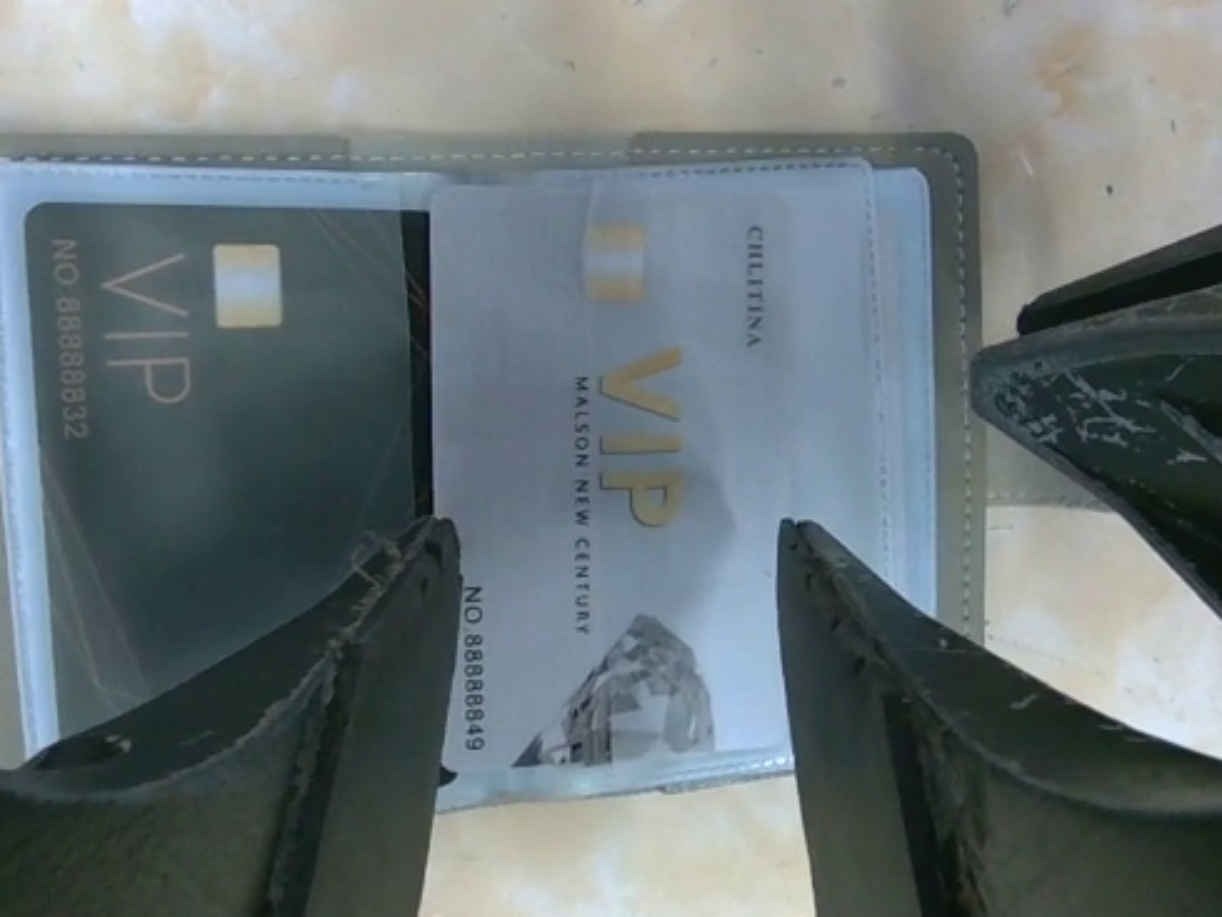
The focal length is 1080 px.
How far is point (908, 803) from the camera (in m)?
0.081
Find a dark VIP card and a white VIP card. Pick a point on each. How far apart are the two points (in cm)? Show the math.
Dark VIP card: pixel (226, 321), depth: about 14.4 cm
White VIP card: pixel (673, 308), depth: about 15.7 cm
Offset in the image plane: about 6.0 cm
Depth offset = 15.7 - 14.4 = 1.3 cm
Total distance = sqrt(offset in the image plane^2 + depth offset^2) = sqrt(6.0^2 + 1.3^2) = 6.1 cm
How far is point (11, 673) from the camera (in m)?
0.156
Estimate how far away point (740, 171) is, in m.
0.158
